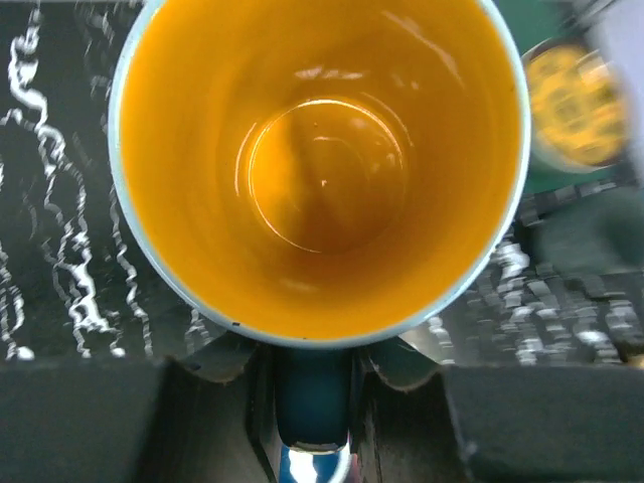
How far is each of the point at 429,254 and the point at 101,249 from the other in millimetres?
335

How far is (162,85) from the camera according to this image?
0.090 m

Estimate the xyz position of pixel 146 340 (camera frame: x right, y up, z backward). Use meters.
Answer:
(-0.157, -0.084, -0.345)

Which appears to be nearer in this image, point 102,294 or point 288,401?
point 288,401

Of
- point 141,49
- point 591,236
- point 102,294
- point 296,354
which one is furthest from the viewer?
point 591,236

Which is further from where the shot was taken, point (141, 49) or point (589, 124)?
point (589, 124)

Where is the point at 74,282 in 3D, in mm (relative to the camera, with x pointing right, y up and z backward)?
(-217, -32, -339)

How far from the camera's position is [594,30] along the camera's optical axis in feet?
1.904

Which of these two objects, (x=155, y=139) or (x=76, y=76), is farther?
(x=76, y=76)

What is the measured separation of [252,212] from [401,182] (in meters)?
0.055

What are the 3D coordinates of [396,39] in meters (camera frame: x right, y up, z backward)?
(0.019, 0.054, -0.102)

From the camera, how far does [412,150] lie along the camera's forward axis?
5.27 inches

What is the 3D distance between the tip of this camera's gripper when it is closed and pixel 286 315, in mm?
57

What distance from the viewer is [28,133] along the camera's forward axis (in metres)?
0.351

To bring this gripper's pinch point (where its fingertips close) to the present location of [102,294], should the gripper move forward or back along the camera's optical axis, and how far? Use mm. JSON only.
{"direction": "forward", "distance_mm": 193}

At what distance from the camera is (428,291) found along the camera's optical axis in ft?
0.280

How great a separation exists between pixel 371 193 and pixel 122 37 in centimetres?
37.7

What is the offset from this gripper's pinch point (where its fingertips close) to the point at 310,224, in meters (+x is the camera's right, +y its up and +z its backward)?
(-0.003, 0.027, 0.000)

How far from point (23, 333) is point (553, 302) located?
54.0 cm

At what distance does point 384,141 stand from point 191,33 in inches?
2.98

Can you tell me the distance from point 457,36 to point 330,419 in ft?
0.324

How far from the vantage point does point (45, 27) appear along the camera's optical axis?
37.1 centimetres

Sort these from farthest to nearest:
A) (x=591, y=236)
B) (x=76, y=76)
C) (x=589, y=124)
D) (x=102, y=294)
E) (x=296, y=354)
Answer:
(x=589, y=124) → (x=591, y=236) → (x=76, y=76) → (x=102, y=294) → (x=296, y=354)

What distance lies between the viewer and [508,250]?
0.457 metres

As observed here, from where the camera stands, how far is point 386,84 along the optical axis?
12.2 centimetres

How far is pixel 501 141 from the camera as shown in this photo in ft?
0.287

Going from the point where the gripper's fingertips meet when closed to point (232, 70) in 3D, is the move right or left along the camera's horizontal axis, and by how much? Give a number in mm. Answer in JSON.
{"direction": "left", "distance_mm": 24}
